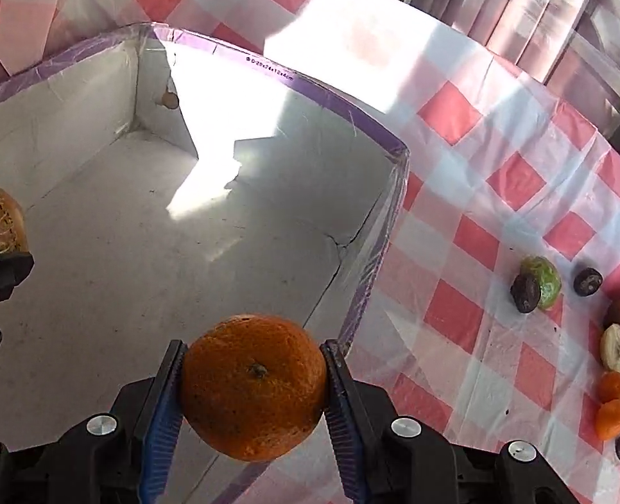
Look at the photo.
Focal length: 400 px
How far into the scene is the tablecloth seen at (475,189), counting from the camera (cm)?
43.8 centimeters
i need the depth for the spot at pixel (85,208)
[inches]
11.3 inches
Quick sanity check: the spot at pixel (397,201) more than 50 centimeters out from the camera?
no
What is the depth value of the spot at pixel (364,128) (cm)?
26.7 centimeters
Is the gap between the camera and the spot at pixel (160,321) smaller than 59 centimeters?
yes
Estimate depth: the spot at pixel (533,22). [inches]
19.7 inches
